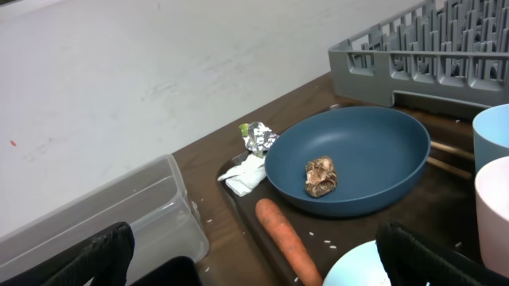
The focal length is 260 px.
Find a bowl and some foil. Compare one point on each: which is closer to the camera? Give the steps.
Bowl: at (374, 139), depth ≈ 37.6 cm
Foil: at (258, 136), depth ≈ 46.6 cm
Compare the depths: 37.6 < 46.6
Closer: bowl
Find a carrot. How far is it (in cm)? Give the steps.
Pixel: (271, 217)
Edges: (280, 249), (298, 237)
Size in pixels = √((298 − 280)² + (249 − 237)²) = 22 px
True size ≈ 2.3 cm
Distance from the camera = focal length × true size / size in pixels = 260 × 2.3 / 22 = 27.2 cm
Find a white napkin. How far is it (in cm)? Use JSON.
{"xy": [244, 175], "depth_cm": 40.5}
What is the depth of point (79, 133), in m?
0.520
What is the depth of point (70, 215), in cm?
34.4
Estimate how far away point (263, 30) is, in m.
0.611
